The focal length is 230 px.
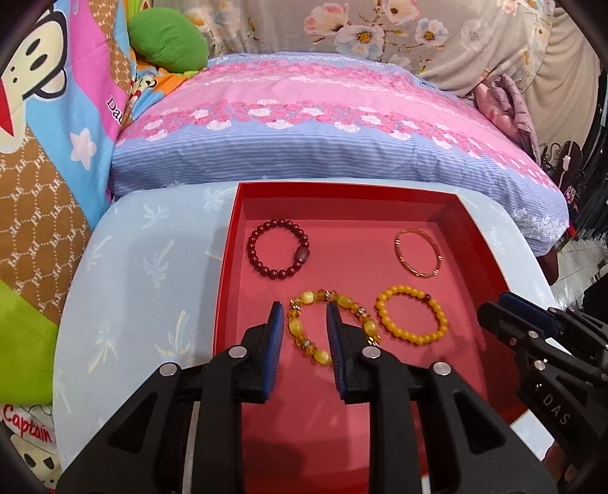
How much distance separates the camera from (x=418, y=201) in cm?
23.3

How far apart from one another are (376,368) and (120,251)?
0.887ft

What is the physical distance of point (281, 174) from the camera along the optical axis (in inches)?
12.85

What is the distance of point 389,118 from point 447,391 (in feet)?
1.510

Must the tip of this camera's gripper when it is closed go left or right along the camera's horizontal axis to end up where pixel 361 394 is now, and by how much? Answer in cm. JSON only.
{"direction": "right", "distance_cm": 1.9}

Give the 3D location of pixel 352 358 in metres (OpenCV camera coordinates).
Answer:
(0.018, 0.040, 0.077)

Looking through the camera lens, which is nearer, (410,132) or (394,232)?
(394,232)

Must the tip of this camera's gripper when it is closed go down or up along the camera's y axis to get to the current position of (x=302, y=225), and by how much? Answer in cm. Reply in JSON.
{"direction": "up", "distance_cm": 5.7}

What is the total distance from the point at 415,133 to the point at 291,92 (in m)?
0.266

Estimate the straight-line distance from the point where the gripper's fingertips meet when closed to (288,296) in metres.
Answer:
0.063

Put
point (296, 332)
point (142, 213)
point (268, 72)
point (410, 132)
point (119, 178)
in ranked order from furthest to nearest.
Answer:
1. point (268, 72)
2. point (410, 132)
3. point (119, 178)
4. point (142, 213)
5. point (296, 332)

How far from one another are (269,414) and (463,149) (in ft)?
1.713

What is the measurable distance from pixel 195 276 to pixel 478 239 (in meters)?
0.282

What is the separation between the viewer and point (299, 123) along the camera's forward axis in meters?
0.321

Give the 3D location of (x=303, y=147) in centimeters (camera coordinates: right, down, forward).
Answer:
(-0.1, -13.7, 30.3)

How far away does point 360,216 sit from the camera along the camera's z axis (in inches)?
9.65

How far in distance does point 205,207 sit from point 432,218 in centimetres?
27.0

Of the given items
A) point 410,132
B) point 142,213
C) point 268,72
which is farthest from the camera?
point 268,72

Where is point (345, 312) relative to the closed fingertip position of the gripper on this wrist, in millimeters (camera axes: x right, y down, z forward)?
(35, 20, 56)

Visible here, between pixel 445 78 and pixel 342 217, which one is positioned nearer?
pixel 342 217

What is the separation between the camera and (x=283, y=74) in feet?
1.749

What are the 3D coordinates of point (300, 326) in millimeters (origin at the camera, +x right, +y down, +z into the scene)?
(-3, 62, 172)

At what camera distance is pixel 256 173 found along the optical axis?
1.052 ft

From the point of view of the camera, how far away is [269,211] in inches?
9.02

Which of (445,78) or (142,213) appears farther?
(445,78)

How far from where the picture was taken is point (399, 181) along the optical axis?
1.027 feet

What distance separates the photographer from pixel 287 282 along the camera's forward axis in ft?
0.654
